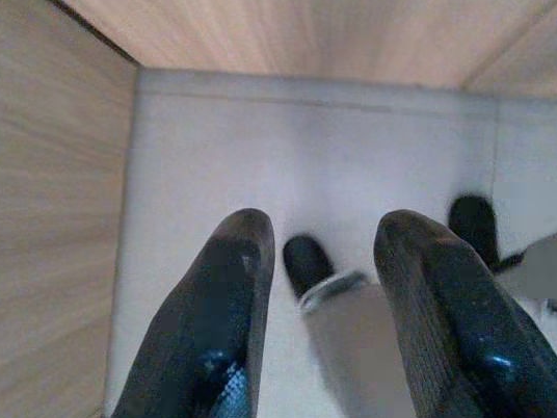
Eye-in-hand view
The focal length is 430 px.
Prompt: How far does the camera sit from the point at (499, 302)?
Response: Roughly 6.2 cm.

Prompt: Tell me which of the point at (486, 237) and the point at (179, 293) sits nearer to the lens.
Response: The point at (179, 293).

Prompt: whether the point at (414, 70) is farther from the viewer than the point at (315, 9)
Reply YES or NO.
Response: YES.

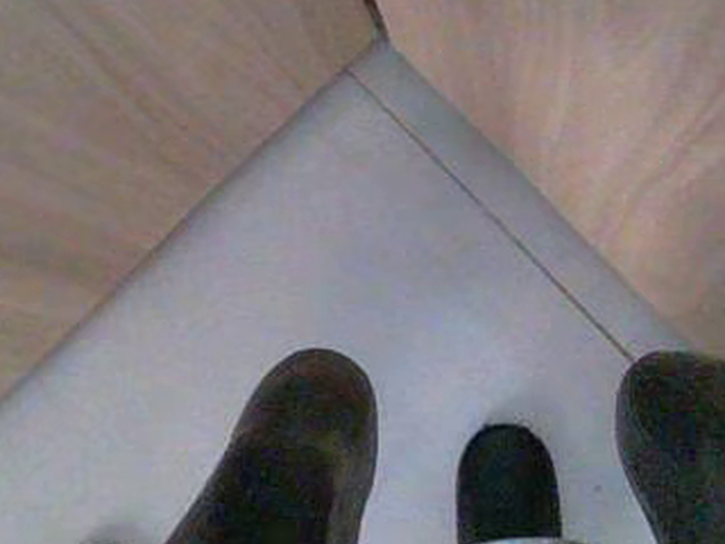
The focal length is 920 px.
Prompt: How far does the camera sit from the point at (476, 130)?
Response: Roughly 63.0 cm.

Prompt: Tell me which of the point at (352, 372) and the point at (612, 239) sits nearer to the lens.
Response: The point at (352, 372).

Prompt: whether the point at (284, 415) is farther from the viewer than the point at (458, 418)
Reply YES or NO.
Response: NO.

